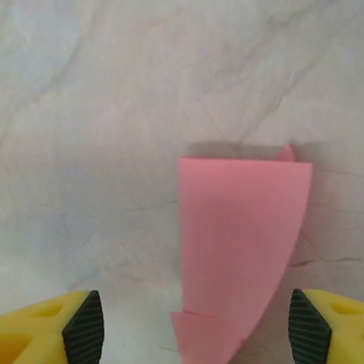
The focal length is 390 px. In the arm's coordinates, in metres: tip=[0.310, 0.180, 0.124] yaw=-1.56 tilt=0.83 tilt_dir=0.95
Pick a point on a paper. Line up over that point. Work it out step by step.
Paper: at (243, 241)
Spot straight below the gripper: (359, 236)
Offset right in the image ≈ -0.064 m
Offset up in the image ≈ -0.010 m
Image right, in the arm's axes = (cos(yaw), sin(yaw)) = (cos(-1.56), sin(-1.56)) = (0.011, -1.000)
Image up, in the arm's axes = (-sin(yaw), cos(yaw)) = (1.000, 0.011)
Move = offset right × image right + offset up × image up = -0.064 × (0.011, -1.000) + (-0.010) × (1.000, 0.011) = (-0.011, 0.064) m
Goal = tip + move = (0.310, 0.180) + (-0.011, 0.064) = (0.299, 0.244) m
Length of the move = √((-0.011)² + 0.064²) = 0.065 m
Already lined up (within 0.02 m)? 0.065 ≥ 0.02, so no
